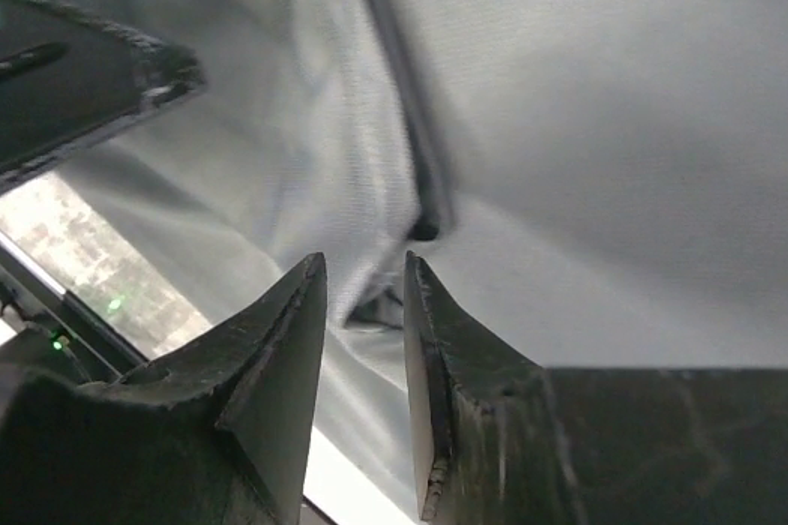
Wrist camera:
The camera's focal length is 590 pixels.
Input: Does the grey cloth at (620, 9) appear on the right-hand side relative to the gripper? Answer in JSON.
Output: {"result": true}
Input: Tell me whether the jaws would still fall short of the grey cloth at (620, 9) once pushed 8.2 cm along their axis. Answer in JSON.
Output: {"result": false}
